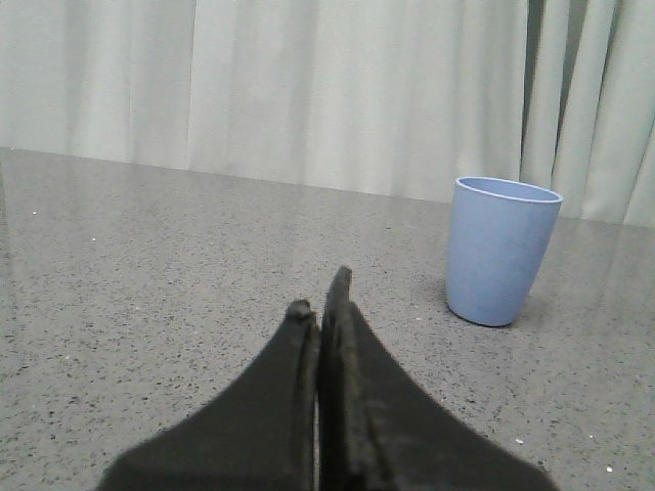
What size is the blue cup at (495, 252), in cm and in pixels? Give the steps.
Physical size ≈ 12.1 cm
Edge pixels: (480, 323), (511, 181)
Size in the image = √((511 − 480)² + (323 − 181)²) = 145 px
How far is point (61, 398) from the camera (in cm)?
25.4
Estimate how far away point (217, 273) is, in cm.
42.7
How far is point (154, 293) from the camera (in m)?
0.377
